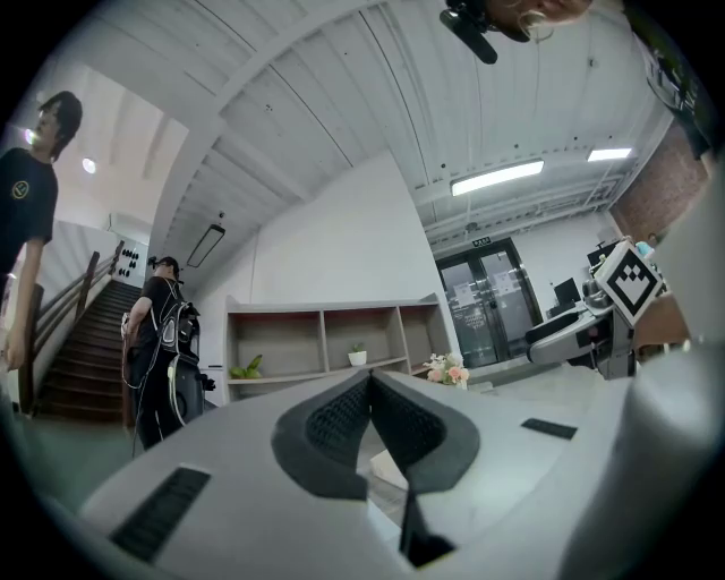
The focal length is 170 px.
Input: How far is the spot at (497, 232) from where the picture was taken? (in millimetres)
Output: 2767
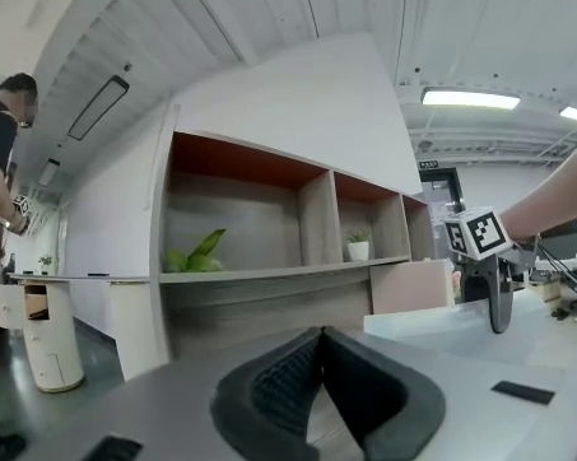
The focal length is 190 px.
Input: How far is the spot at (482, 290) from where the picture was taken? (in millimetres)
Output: 216
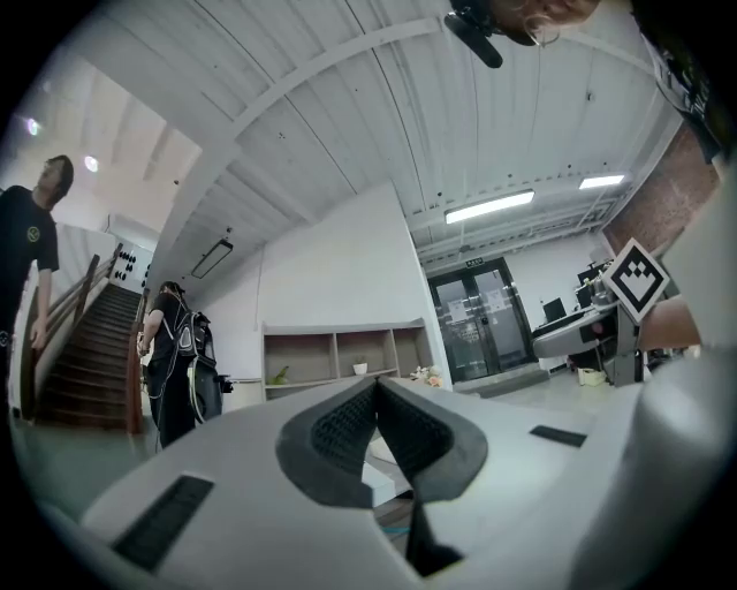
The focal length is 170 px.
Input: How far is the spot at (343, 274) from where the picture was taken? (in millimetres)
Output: 1542
